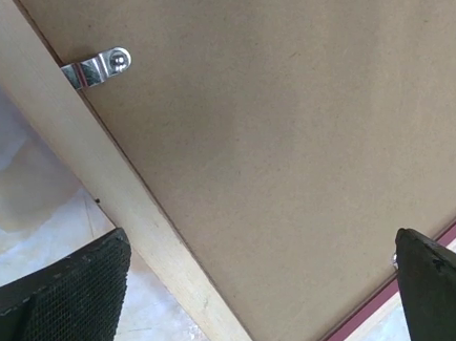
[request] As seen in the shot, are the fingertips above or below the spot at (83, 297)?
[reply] above
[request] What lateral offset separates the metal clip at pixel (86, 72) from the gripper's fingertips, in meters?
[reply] 0.053 m left
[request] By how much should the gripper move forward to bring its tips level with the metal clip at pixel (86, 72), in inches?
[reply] about 1.2 in
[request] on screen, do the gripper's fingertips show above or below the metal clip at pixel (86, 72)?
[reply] below
